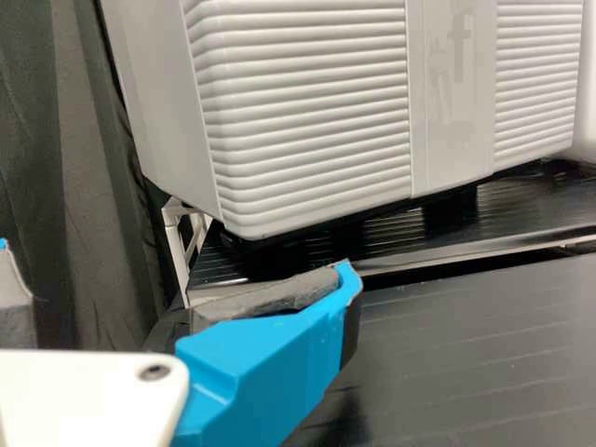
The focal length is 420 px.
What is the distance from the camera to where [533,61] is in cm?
38.1

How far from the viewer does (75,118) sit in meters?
0.94

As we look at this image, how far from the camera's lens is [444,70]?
33.0 centimetres

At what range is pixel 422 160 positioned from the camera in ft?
1.12

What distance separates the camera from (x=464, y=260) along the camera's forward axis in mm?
356

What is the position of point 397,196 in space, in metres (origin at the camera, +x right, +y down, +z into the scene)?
(0.083, -0.019, 0.340)

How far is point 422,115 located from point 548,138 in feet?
0.58

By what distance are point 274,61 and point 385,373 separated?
200 mm

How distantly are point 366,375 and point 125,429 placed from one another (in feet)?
0.61

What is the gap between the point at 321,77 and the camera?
0.929ft

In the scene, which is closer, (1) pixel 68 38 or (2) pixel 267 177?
(2) pixel 267 177

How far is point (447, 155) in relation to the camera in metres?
0.35

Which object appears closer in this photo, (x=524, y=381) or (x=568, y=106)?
(x=524, y=381)

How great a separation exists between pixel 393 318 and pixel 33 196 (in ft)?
2.91

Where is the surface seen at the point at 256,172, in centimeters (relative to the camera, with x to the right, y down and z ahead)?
(-2.6, -3.2, 28.5)

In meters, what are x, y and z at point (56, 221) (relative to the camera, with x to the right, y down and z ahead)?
(-0.533, 0.002, 0.942)

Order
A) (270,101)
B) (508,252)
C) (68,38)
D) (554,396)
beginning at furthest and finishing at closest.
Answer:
1. (68,38)
2. (508,252)
3. (270,101)
4. (554,396)

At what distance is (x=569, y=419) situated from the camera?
18.5 centimetres

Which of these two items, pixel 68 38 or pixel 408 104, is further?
pixel 68 38

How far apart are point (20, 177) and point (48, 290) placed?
10.01 inches

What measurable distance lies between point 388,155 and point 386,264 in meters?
0.10

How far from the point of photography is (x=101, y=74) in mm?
954

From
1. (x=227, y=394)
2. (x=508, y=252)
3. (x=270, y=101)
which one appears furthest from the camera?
(x=508, y=252)
